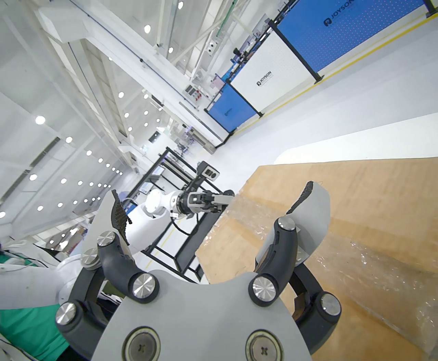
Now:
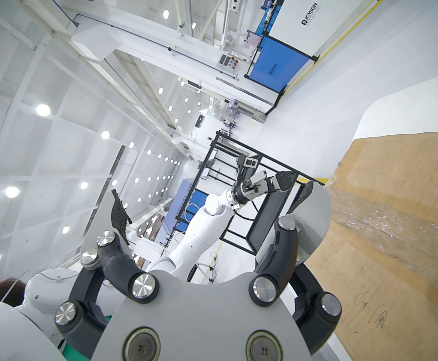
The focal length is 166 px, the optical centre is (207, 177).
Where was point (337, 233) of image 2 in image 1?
[234, 228]
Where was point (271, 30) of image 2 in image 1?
[233, 81]
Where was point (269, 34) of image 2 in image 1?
[231, 83]
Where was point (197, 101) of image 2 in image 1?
[156, 117]
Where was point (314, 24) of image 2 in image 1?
[265, 87]
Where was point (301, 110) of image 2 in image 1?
[246, 151]
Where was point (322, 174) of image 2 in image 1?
hidden
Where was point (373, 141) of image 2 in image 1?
[269, 167]
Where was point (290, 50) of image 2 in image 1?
[247, 101]
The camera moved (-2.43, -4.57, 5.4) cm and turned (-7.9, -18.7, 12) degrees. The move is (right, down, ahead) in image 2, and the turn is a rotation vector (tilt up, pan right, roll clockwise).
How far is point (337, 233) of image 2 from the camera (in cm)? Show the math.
In image 1: (234, 228)
Lens distortion: too large to triangulate
Depth ≈ 20.9 cm
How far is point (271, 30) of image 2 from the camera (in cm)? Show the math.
In image 1: (233, 81)
Lens distortion: too large to triangulate
Depth ≈ 263.4 cm
